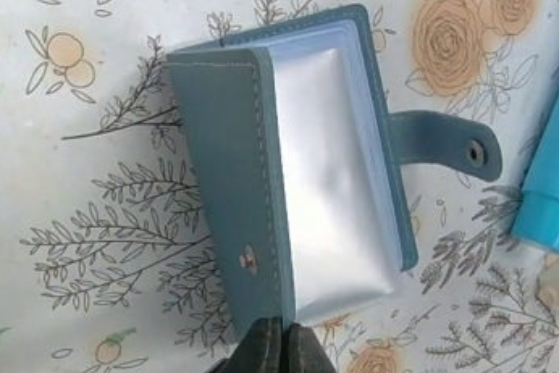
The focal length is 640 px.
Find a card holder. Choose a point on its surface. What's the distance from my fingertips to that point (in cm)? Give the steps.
Where the fingertips would meet: pixel (283, 337), depth: about 14.9 cm
Card holder: pixel (298, 149), depth: about 20.7 cm
Ahead = object depth - fingertip depth = 20.7 - 14.9 = 5.8 cm
Right of the fingertips: about 0.4 cm
Down from the fingertips: about -5.4 cm
Total distance = sqrt(ahead^2 + right^2 + down^2) = sqrt(5.8^2 + 0.4^2 + (-5.4)^2) = 7.9 cm
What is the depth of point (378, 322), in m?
0.27
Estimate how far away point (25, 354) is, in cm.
19.2
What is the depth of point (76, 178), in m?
0.19
